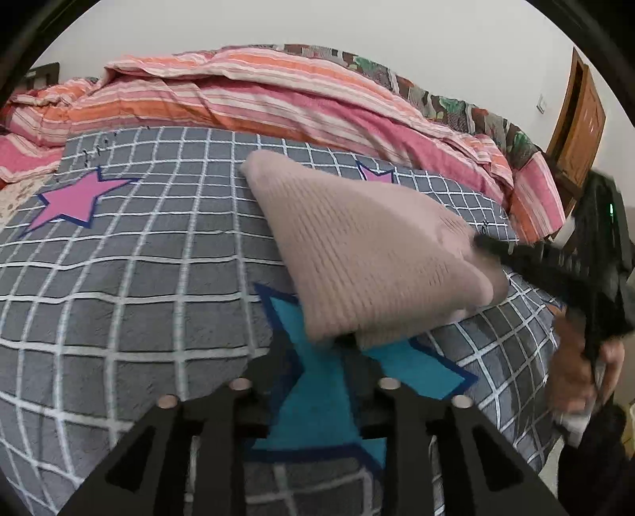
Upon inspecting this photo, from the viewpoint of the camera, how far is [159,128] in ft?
0.944

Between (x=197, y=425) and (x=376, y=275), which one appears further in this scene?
(x=376, y=275)

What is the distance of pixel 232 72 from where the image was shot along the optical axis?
0.296 meters

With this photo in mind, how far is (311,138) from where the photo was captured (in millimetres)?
405

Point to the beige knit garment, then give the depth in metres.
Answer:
(357, 246), 0.134 metres

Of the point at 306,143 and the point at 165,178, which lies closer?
the point at 165,178

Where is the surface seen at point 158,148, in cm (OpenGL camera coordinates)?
(-23.9, 19.7, -28.4)

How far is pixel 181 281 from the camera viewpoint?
0.146 metres

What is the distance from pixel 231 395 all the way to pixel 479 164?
27.46 inches

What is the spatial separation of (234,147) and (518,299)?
472mm

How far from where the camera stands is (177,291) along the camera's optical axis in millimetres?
140

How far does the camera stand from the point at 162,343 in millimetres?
113

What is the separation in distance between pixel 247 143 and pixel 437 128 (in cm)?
43.2

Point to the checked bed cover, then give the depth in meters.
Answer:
(119, 278), 0.131 meters

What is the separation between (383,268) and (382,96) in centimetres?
47.9

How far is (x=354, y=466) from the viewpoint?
95 mm

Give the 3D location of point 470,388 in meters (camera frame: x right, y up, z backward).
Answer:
(0.116, -0.084, -0.140)

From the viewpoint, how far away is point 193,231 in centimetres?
19.1

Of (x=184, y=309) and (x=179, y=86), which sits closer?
(x=184, y=309)
